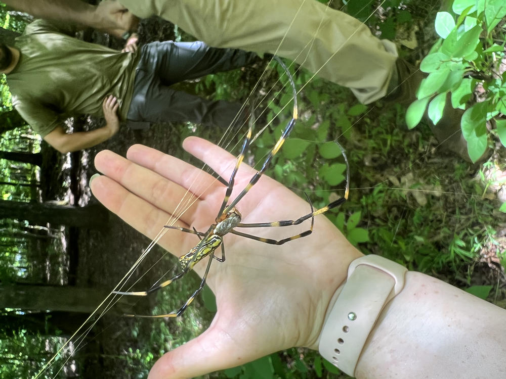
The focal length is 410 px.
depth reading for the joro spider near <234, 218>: 7 in.
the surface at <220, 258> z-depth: 8 in.
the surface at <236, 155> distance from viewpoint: 7 in.
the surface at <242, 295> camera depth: 7 in.
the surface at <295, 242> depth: 8 in.
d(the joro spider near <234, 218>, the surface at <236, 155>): 1 in.
